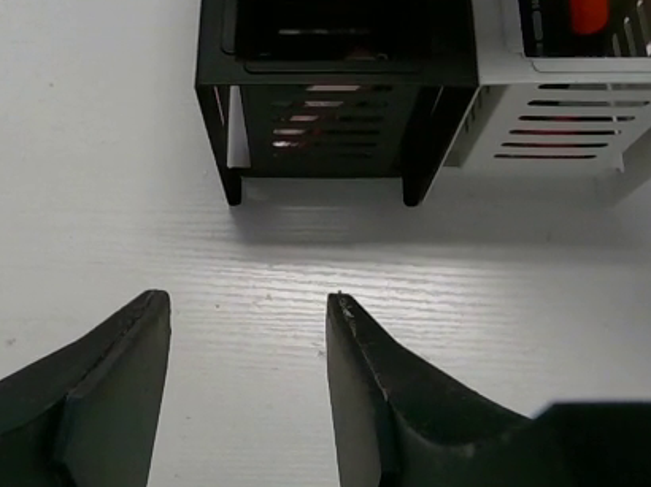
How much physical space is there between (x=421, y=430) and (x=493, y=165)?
0.283m

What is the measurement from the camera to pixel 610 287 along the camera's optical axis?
0.350 m

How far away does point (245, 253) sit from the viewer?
0.348 meters

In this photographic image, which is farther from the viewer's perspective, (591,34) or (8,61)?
(8,61)

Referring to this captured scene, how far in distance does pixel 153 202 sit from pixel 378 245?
13.2 cm

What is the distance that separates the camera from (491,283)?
1.143 feet

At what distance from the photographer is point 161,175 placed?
0.361 m

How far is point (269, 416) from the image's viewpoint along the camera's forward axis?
323 millimetres

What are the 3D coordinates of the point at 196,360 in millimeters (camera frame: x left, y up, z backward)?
(70, -63, -330)

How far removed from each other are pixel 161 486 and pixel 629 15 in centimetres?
32.7

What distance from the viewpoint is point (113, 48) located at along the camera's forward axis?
387 millimetres

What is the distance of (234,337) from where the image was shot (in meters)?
0.335

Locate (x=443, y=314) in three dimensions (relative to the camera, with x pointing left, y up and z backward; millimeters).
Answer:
(-63, -38, -342)

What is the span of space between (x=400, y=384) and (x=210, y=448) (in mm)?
253

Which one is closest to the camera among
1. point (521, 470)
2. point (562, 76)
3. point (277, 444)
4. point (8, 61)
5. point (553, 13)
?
point (521, 470)

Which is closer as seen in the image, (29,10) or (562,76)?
(562,76)

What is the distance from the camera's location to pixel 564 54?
0.286 m

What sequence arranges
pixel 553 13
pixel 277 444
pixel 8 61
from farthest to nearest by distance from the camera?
pixel 8 61 → pixel 277 444 → pixel 553 13

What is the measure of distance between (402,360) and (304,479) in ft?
0.780

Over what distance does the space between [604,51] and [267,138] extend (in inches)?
6.38

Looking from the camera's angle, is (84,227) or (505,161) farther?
(84,227)

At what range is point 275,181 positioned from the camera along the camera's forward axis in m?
0.361

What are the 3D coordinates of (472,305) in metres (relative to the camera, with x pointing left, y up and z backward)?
(-0.078, -0.033, -0.344)
